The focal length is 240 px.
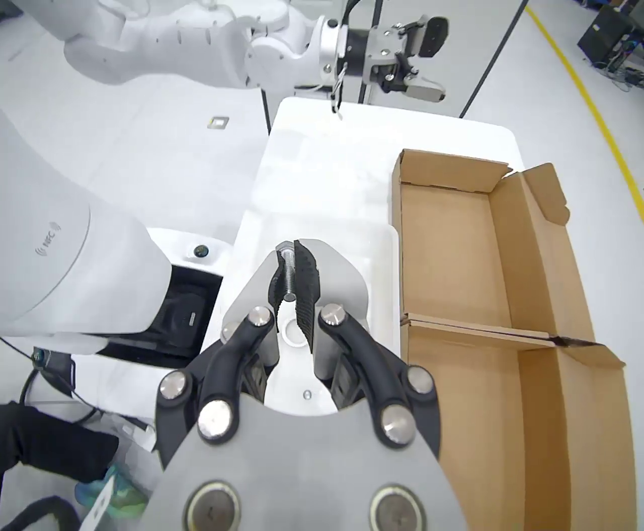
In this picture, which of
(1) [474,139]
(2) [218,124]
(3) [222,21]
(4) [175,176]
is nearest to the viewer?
(3) [222,21]

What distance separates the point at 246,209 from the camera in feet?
1.574

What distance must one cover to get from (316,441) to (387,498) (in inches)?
0.71

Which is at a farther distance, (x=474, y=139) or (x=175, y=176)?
(x=175, y=176)

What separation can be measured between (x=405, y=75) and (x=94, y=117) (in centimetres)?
245.2

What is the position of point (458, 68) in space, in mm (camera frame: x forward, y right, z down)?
(690, 479, -587)

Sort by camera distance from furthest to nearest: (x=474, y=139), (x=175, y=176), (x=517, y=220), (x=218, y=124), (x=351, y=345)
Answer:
(x=218, y=124)
(x=175, y=176)
(x=474, y=139)
(x=517, y=220)
(x=351, y=345)

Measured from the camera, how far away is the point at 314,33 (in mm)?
305

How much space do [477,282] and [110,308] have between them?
1.900 feet

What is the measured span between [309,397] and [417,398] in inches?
12.55

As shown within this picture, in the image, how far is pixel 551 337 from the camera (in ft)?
1.015

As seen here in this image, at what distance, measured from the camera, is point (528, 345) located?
312 millimetres

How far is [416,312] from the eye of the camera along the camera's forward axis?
15.07 inches

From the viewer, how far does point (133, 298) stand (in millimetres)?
378

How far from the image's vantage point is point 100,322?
330 mm

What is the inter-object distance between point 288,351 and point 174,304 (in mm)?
587

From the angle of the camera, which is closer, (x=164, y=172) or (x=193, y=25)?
(x=193, y=25)

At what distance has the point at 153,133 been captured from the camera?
160.7 cm

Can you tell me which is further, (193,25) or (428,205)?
(428,205)

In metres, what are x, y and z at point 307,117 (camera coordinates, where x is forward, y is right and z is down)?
(0.593, 0.004, -0.348)

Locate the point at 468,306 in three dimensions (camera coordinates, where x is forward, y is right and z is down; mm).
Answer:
(387, 273, 82)

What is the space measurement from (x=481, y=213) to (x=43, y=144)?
2.757m

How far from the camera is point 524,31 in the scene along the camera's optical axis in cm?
209.7
